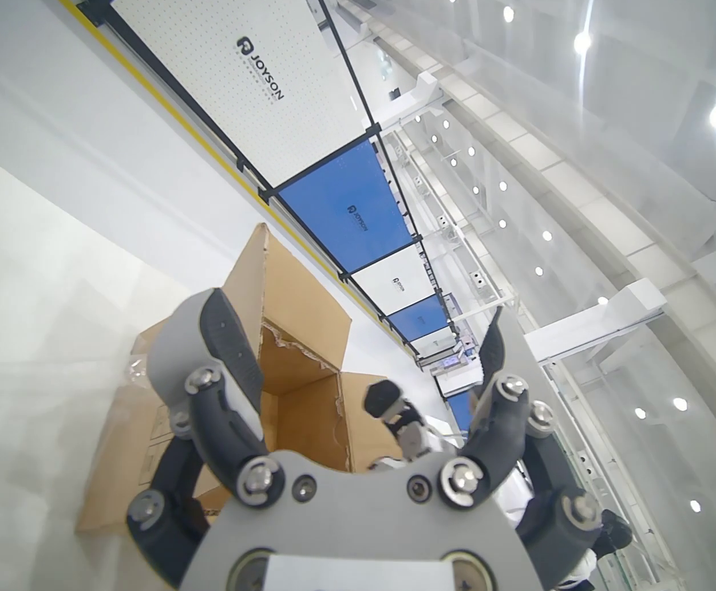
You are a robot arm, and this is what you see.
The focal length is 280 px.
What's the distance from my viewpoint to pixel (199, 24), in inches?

58.1 in

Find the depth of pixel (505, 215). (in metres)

9.472 m

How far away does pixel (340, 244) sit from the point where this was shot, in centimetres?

313.0 cm

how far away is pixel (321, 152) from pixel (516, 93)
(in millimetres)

9199 mm

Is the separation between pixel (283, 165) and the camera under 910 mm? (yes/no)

no

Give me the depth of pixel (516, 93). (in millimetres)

7955 mm

